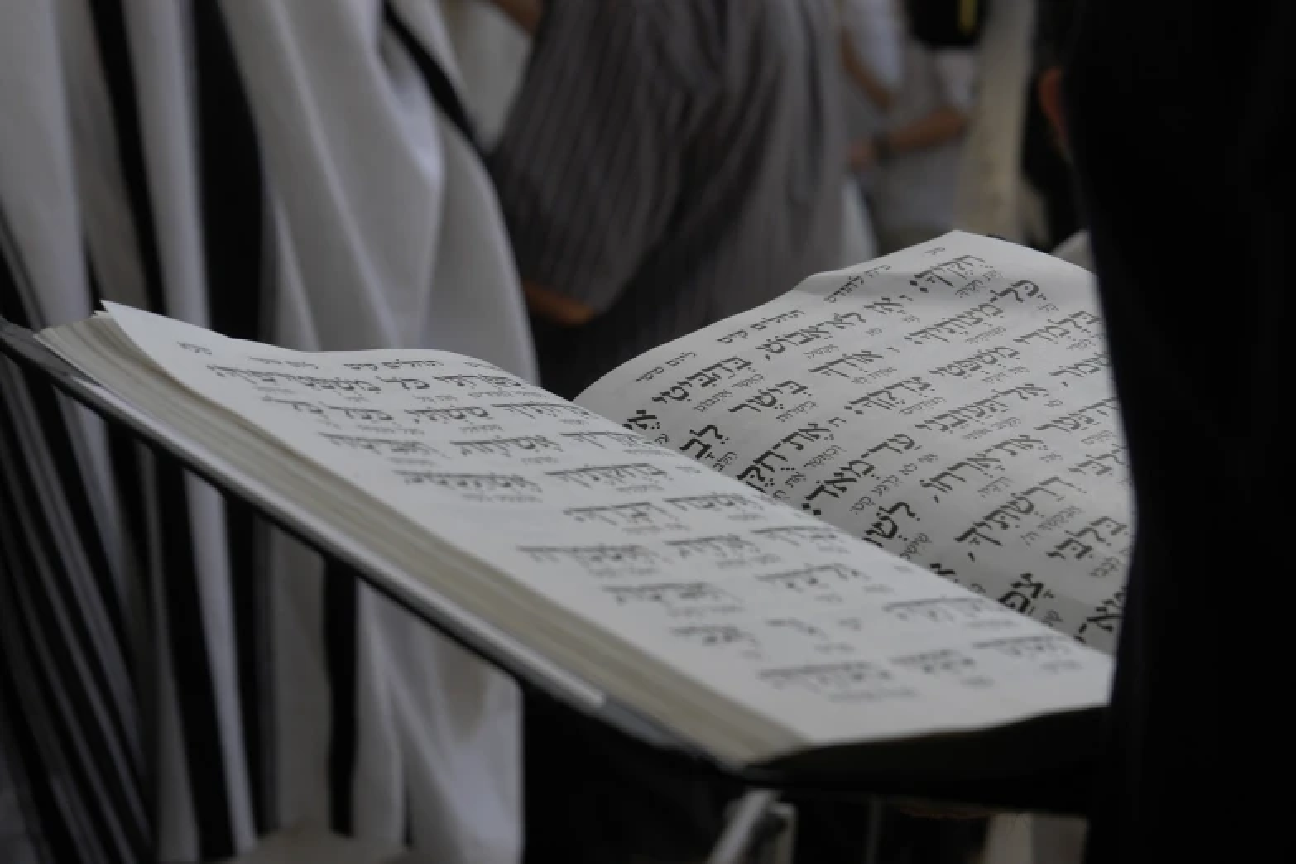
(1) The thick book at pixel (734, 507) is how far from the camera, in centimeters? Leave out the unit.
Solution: 78.4
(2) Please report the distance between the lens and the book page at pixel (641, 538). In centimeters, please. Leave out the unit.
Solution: 75.1
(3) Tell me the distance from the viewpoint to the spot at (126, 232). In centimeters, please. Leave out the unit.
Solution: 117.5
